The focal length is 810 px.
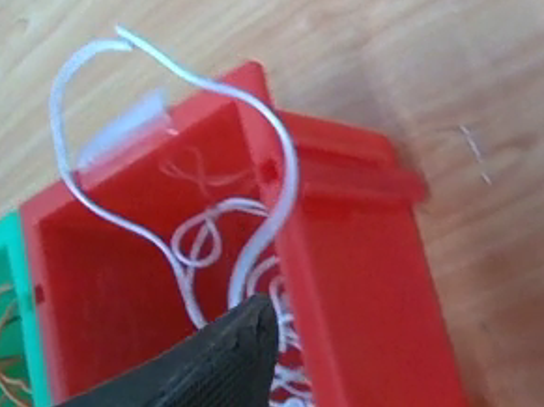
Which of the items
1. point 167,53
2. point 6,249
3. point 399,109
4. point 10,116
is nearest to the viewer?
point 399,109

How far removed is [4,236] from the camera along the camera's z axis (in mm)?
319

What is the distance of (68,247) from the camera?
307mm

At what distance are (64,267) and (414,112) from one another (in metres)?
0.13

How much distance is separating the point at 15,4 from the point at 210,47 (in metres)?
0.16

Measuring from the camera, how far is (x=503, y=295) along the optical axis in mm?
262

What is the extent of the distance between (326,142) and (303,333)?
63 millimetres

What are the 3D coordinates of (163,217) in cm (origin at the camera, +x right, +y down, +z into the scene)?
(-3.8, 0.5, 31.4)

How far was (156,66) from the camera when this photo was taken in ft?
1.29

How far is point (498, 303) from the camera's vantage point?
263 mm

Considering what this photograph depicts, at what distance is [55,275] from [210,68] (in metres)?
0.12

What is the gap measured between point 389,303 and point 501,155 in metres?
0.07

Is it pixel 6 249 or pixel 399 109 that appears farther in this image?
pixel 6 249

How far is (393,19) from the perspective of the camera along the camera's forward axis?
301 millimetres

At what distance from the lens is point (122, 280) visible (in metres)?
0.32

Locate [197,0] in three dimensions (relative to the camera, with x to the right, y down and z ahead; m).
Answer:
(-0.031, -0.091, 0.378)

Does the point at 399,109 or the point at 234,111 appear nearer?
the point at 234,111

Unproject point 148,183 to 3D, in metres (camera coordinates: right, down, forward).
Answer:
(-0.039, -0.007, 0.289)

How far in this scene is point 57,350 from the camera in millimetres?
291

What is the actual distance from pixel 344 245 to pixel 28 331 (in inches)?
4.95

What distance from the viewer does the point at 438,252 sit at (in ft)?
0.92

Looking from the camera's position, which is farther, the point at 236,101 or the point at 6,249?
the point at 6,249

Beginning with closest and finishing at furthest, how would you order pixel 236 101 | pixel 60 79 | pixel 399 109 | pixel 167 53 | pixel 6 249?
1. pixel 236 101
2. pixel 399 109
3. pixel 6 249
4. pixel 167 53
5. pixel 60 79
